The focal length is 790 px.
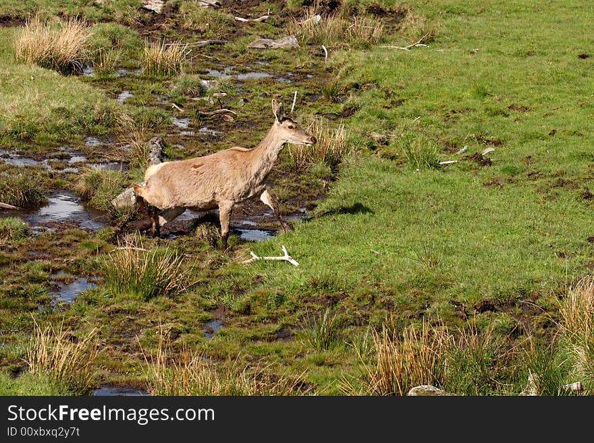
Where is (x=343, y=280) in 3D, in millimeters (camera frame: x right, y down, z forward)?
(702, 879, 11789)

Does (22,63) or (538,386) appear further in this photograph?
(22,63)

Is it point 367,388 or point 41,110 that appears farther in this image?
point 41,110

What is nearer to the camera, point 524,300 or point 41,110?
point 524,300

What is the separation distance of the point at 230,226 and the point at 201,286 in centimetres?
292

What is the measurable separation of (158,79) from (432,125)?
9673 mm

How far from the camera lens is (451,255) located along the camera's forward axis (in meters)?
12.6

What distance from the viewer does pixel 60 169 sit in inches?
671

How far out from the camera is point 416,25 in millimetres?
29422

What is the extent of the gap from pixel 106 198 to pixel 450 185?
706 centimetres

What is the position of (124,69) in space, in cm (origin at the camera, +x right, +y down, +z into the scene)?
(-586, -519, 2677)

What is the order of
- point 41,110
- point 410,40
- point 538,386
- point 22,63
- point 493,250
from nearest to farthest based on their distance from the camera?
point 538,386 < point 493,250 < point 41,110 < point 22,63 < point 410,40

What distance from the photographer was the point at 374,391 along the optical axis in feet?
27.3

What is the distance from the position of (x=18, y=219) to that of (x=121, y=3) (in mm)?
22849

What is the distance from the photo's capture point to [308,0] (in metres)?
35.8

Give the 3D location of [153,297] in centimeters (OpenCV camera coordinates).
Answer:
(-208, 110, 1141)

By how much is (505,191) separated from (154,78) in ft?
44.2

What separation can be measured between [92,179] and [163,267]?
4.79 metres

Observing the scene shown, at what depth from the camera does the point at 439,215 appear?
48.1ft

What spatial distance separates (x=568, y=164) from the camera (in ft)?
55.9

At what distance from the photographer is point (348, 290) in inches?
456

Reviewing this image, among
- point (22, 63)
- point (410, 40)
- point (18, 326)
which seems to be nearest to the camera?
point (18, 326)

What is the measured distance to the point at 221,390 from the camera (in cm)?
789
